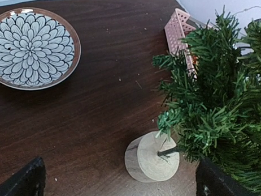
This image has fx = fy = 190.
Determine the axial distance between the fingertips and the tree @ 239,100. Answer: about 4.3 cm
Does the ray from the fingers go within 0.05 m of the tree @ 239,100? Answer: no
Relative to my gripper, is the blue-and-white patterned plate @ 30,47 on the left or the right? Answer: left
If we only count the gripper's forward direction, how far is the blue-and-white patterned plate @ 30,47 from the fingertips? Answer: about 28.7 cm
